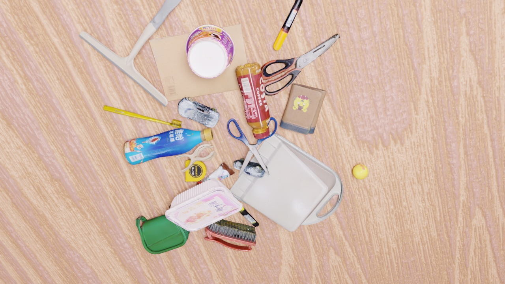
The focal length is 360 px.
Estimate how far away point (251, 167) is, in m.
0.917
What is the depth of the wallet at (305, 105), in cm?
89.0
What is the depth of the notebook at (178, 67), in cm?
84.4
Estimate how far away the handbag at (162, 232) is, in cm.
101.2
